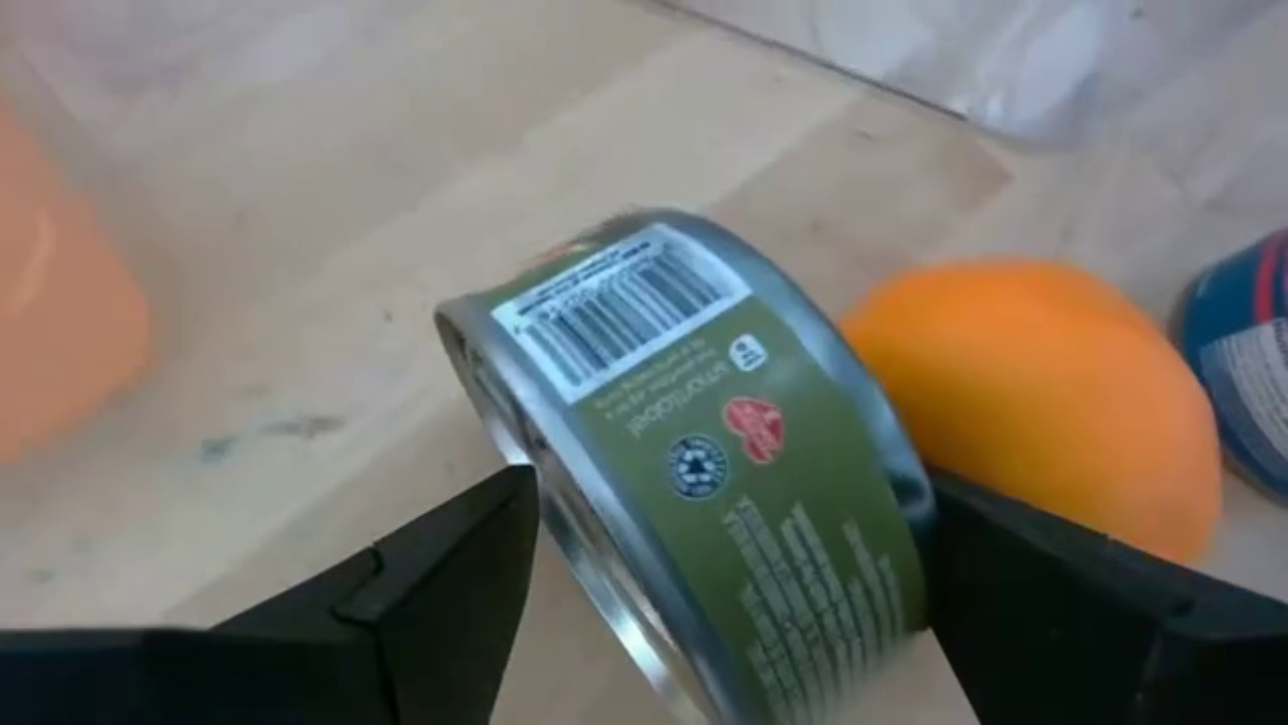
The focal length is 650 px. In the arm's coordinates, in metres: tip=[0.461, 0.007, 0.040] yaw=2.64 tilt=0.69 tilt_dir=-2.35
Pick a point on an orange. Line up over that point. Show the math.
Orange: at (1047, 403)
Spot straight below the gripper: (709, 483)
Offset right in the image ≈ 0.053 m
Offset up in the image ≈ 0.012 m
Image right, in the arm's axes = (cos(yaw), sin(yaw)) = (cos(2.64), sin(2.64)) = (-0.877, 0.481)
Image up, in the arm's axes = (-sin(yaw), cos(yaw)) = (-0.481, -0.877)
Move = offset right · image right + offset up · image up = 0.053 · (-0.877, 0.481) + 0.012 · (-0.481, -0.877) = (-0.052, 0.015) m
Target = tip + move = (0.461, 0.007) + (-0.052, 0.015) = (0.409, 0.022) m
Distance to move = √((-0.052)² + 0.015²) = 0.054 m
Already lined up (within 0.02 m)? 0.054 ≥ 0.02, so no
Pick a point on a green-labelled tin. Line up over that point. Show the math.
Green-labelled tin: at (685, 454)
Spot straight below the gripper: (709, 483)
Offset right in the image ≈ -0.014 m
Offset up in the image ≈ -0.002 m
Image right, in the arm's axes = (cos(yaw), sin(yaw)) = (cos(2.64), sin(2.64)) = (-0.877, 0.481)
Image up, in the arm's axes = (-sin(yaw), cos(yaw)) = (-0.481, -0.877)
Move = offset right · image right + offset up · image up = -0.014 · (-0.877, 0.481) + (-0.002) · (-0.481, -0.877) = (0.013, -0.005) m
Target = tip + move = (0.461, 0.007) + (0.013, -0.005) = (0.474, 0.002) m
Distance to move = √(0.013² + (-0.005)²) = 0.014 m
Already lined up (within 0.02 m)? 0.014 < 0.02, so yes
